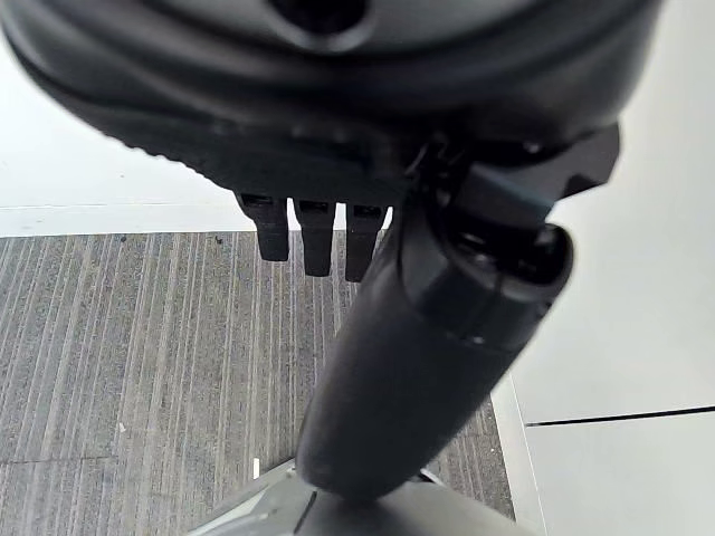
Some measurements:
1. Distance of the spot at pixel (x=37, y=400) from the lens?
Close to 58.7cm.
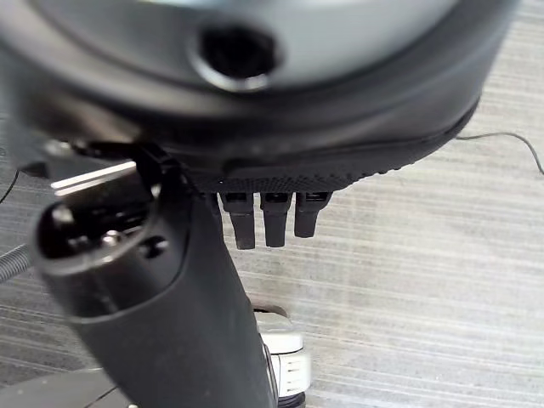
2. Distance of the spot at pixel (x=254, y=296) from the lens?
Close to 58.7cm.
